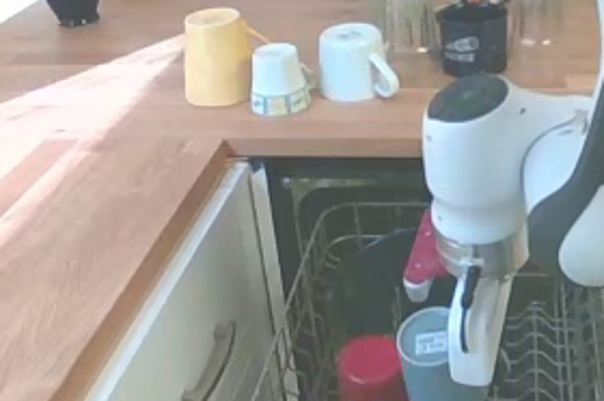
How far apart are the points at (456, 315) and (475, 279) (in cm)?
3.6
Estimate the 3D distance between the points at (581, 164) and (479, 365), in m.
0.233
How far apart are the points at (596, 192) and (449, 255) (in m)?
0.192
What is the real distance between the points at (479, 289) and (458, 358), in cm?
6.2
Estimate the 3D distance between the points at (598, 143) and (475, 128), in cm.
11.6
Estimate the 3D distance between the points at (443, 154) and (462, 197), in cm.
4.3
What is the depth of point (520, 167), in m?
0.731
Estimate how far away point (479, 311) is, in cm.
74.6
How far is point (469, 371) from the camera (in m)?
0.757
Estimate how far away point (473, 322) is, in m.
0.741
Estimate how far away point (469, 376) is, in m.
0.760
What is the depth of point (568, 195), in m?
0.632
